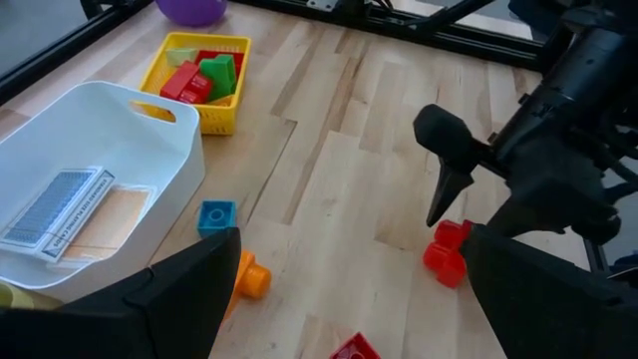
How far are the tips of the gripper jaws from the small blue block, in cm? Roughly is fine. Write numbers in words.
twenty-four centimetres
How far are the tips of the gripper jaws from the white tray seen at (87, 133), in cm? Roughly is fine. Write numbers in words.
thirty-six centimetres
